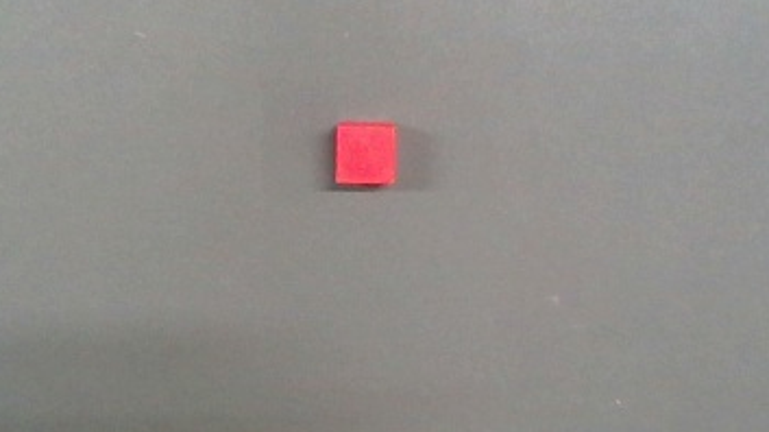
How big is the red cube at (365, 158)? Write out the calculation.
Real size ≈ 4.0 cm
Opposite edges: (365, 123), (365, 186)
Size in pixels = 186 - 123 = 63 px
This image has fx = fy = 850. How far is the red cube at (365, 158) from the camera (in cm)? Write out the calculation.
Depth = focal length · real size / size in pixels = 850 · 4.0 / 63 = 54.0 cm
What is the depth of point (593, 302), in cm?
56.8
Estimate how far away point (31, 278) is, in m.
0.567
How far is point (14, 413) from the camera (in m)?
0.586
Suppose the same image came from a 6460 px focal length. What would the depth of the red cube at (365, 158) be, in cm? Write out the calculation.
Depth = focal length · real size / size in pixels = 6460 · 4.0 / 63 = 410.2 cm
